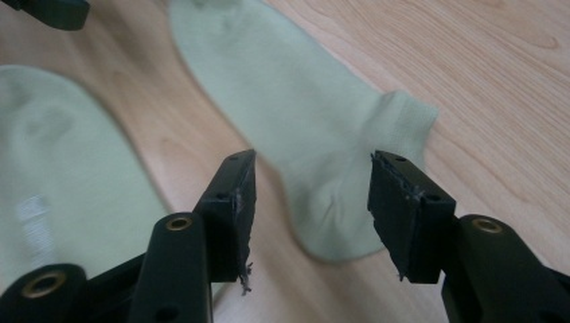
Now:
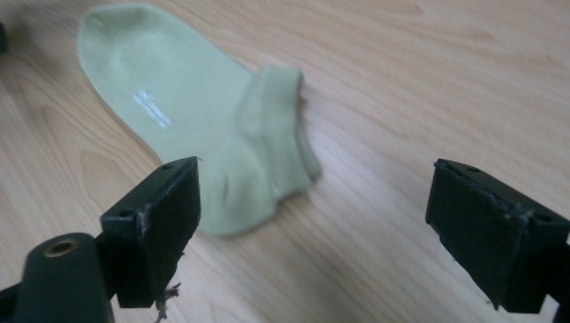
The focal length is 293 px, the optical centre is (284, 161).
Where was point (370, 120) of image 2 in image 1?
[487, 170]
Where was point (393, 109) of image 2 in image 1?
[513, 163]
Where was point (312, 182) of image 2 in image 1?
hidden
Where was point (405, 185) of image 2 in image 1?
hidden
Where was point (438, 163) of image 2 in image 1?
on the gripper
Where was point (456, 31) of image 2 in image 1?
out of view
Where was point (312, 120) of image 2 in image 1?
[423, 156]
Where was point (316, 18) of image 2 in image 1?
[436, 28]
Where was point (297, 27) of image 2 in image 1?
[414, 36]
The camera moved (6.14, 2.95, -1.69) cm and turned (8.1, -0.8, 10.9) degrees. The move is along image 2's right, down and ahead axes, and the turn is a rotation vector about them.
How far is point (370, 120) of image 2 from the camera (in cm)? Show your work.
Same point in image 1: (487, 170)
Lens distortion: small
Corrected for the turn = (487, 170) rotated by (-8.1, 0.8, -10.9) degrees = (496, 172)
Disparity in x = 496 - 370 = 126 px
Pixels from centre = 496 - 284 = 212 px
Depth = (focal length · move right - pixels from centre · move ahead) / disparity = (293 · 6.14 - 212 · (-1.69)) / 126 = (1799.02 - (-358.28)) / 126 = 2157.3 / 126 = 17.1 cm
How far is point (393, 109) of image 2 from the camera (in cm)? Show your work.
Same point in image 1: (513, 163)
Lens distortion: small
Corrected for the turn = (513, 163) rotated by (-8.1, 0.8, -10.9) degrees = (520, 160)
Disparity in x = 520 - 393 = 127 px
Pixels from centre = 520 - 284 = 236 px
Depth = (focal length · move right - pixels from centre · move ahead) / disparity = (293 · 6.14 - 236 · (-1.69)) / 127 = (1799.02 - (-398.84)) / 127 = 2197.86 / 127 = 17.3 cm
